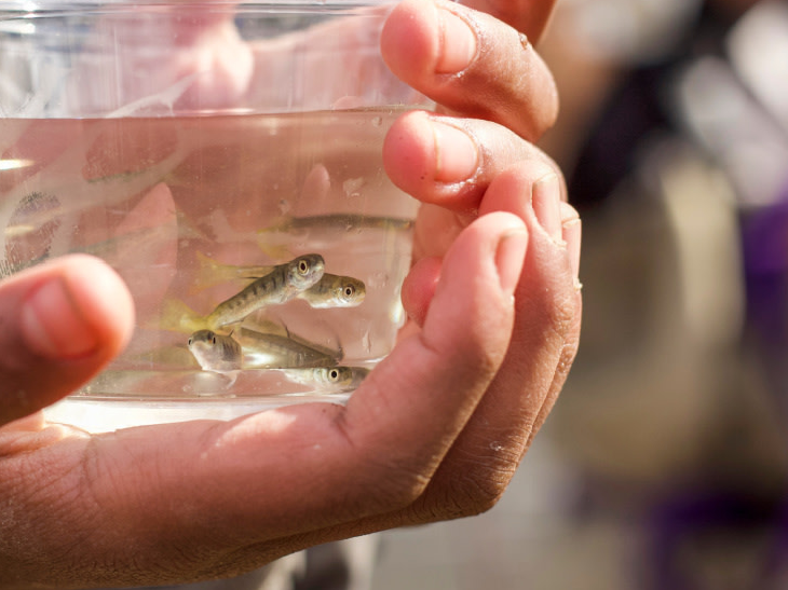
gripper opening for the fish at 312,295	0.7 centimetres
the fish at 312,295 length estimate	3.3 centimetres
estimated depth of the fish at 312,295	22.5 centimetres
